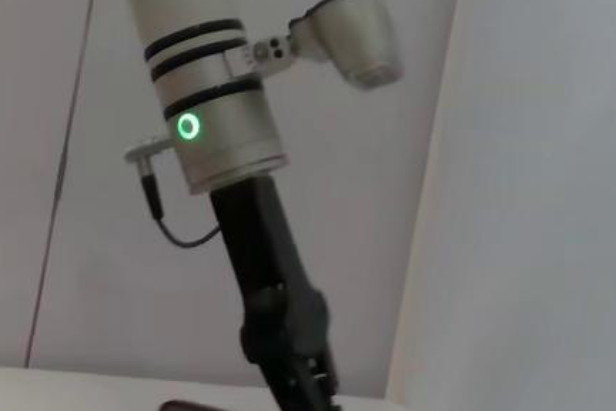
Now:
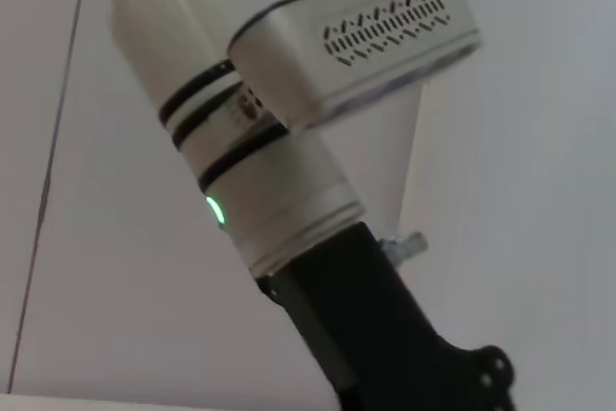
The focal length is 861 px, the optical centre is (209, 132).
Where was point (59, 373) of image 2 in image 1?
[75, 349]
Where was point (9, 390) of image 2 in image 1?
[26, 364]
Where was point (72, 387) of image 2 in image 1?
[88, 363]
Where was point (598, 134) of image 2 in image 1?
out of view
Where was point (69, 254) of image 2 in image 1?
[85, 231]
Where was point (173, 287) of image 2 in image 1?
[189, 265]
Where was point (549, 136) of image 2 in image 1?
[574, 114]
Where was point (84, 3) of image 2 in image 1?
out of view
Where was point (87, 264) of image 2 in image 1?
[104, 241]
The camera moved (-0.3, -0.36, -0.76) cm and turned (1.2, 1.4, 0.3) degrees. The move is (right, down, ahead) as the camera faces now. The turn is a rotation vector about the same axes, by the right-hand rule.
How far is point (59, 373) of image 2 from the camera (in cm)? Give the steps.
In image 1: (75, 349)
Lens distortion: small
With the camera's turn undone = (75, 349) rotated by (-1.2, -1.4, -0.3) degrees = (54, 370)
Disparity in x = 54 − 59 = -5 px, too small to triangulate
Depth by eye ≈ 77.1 cm
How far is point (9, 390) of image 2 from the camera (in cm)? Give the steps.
In image 1: (26, 364)
Lens distortion: small
With the camera's turn undone = (26, 364) rotated by (-1.2, -1.4, -0.3) degrees = (4, 386)
Disparity in x = 4 − 9 = -5 px, too small to triangulate
Depth by eye ≈ 75.7 cm
